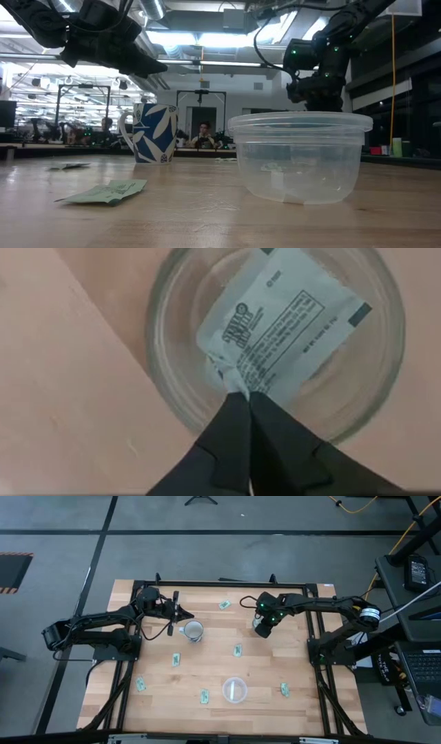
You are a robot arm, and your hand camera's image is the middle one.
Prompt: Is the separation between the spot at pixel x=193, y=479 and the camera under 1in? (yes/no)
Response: no

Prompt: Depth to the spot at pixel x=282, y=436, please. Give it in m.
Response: 0.078m from the camera.

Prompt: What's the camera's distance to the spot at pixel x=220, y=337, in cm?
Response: It's 11.1cm away.

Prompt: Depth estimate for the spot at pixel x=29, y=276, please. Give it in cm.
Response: The camera is 16.3cm from the spot at pixel x=29, y=276.

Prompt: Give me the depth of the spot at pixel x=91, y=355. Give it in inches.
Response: Roughly 6.6in.

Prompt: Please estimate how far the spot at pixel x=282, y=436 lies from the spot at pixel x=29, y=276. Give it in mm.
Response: About 139mm apart.

